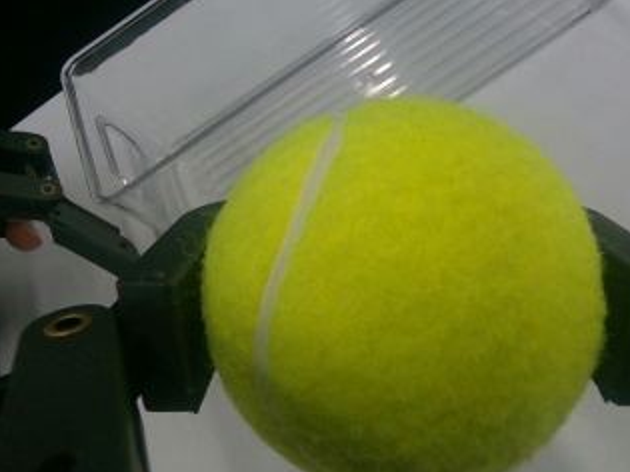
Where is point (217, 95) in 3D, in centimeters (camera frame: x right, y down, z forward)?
(-6.2, -9.0, 28.5)

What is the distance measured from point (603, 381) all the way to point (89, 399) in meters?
0.09

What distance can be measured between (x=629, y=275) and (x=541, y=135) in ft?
0.47

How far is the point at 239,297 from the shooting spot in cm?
6.4

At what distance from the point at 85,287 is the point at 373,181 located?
250 millimetres

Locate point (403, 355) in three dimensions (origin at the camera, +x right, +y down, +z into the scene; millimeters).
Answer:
(12, 16, 56)

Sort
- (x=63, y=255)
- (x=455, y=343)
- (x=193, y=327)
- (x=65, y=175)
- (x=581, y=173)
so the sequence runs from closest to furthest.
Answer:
(x=455, y=343) < (x=193, y=327) < (x=581, y=173) < (x=63, y=255) < (x=65, y=175)

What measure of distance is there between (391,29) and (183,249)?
223mm

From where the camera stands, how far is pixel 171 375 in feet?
0.26

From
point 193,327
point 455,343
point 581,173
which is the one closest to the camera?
point 455,343

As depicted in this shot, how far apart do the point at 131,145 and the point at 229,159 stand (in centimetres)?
5.1

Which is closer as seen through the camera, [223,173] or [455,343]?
[455,343]

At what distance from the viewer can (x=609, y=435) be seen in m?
0.14

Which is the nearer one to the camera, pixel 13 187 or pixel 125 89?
pixel 13 187

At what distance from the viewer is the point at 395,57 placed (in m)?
0.24

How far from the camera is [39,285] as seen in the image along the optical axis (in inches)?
11.05

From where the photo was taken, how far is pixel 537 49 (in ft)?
0.69

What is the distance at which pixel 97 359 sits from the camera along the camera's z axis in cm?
6.6

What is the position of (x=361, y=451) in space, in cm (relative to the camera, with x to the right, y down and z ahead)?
(0.7, 3.0, 6.0)

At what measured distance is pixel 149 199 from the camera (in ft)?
0.68

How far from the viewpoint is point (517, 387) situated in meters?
0.06

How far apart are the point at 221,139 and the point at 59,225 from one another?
0.364 feet
